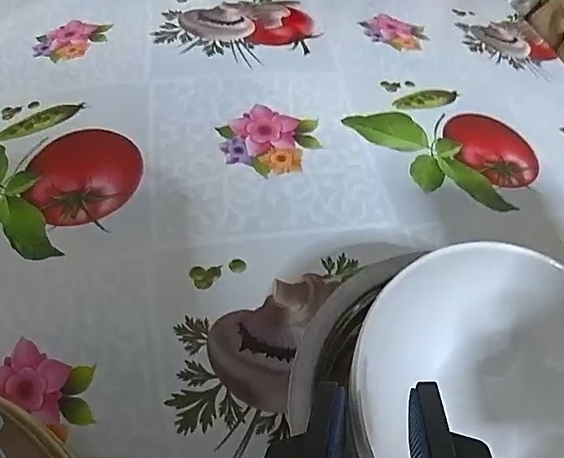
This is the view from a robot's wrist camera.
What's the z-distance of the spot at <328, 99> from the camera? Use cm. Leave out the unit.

30.1

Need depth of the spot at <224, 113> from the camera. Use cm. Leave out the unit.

28.3

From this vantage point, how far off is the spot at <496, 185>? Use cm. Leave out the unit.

27.6

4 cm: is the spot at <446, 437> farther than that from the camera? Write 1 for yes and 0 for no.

1

